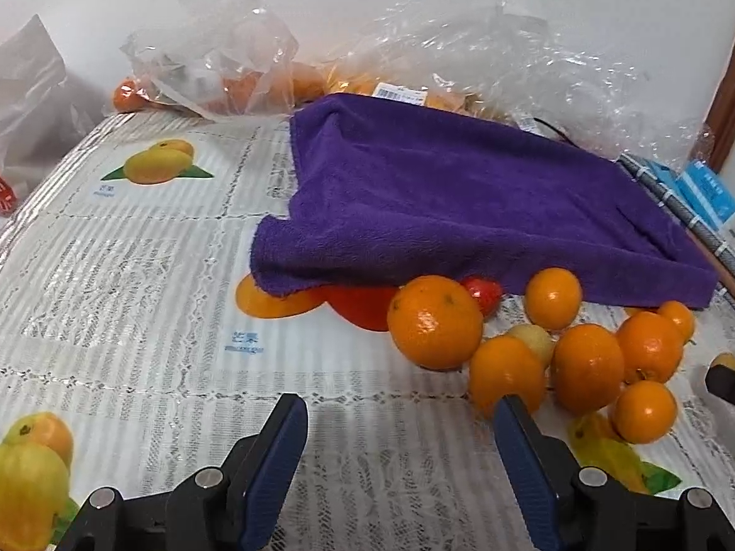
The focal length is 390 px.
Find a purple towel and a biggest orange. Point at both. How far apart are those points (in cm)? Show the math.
Purple towel: at (472, 206), depth ≈ 27.8 cm
Biggest orange: at (435, 321), depth ≈ 15.6 cm
Gap across the image ≈ 8.7 cm
Depth gap = 27.8 - 15.6 = 12.2 cm
Total distance = √(gap across the image² + depth gap²) = √(8.7² + 12.2²) = 15.0 cm
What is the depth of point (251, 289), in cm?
18.0
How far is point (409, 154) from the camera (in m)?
0.306
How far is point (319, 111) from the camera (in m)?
0.266
